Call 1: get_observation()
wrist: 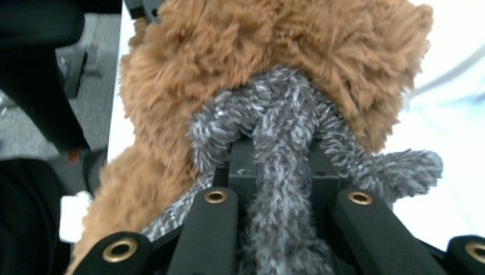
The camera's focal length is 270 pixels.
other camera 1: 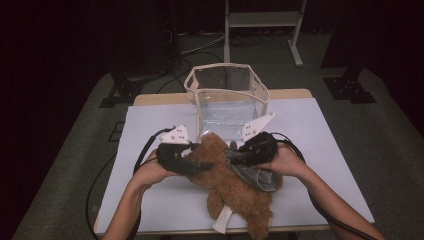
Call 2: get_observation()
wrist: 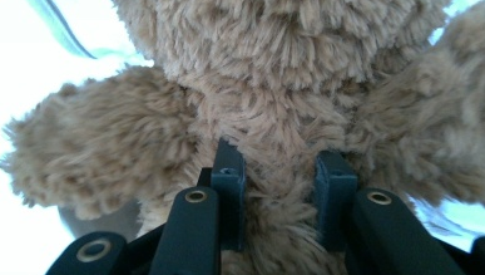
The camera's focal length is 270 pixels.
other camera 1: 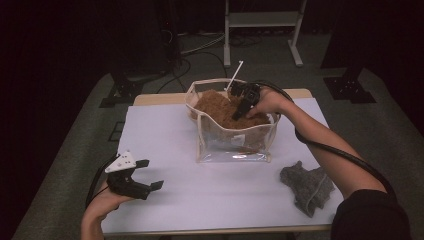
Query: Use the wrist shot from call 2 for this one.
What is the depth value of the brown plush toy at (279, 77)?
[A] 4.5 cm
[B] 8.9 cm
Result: B
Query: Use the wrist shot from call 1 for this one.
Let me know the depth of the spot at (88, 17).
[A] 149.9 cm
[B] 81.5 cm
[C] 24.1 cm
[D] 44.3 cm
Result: A
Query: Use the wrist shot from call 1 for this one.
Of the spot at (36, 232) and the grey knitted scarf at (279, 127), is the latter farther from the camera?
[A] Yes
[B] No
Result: B
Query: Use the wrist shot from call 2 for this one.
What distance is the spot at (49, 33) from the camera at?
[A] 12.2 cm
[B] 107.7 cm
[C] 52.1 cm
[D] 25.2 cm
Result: D
